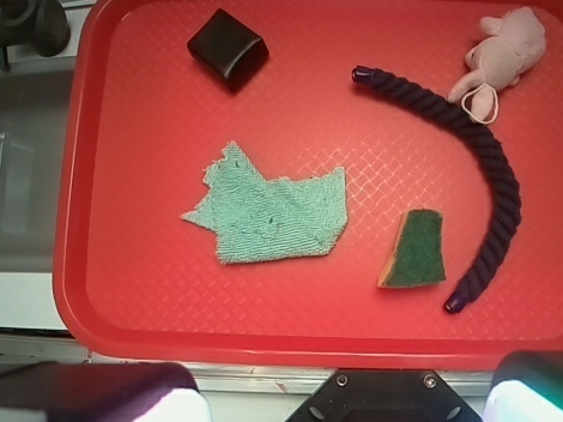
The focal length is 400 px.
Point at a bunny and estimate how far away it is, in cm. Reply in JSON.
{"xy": [502, 59], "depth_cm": 28.1}
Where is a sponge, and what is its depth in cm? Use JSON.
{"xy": [416, 251], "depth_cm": 26.5}
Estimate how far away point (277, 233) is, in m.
0.293
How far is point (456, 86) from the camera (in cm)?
28.2
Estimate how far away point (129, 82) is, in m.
0.317
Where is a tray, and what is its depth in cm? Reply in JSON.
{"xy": [326, 319], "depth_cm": 28.9}
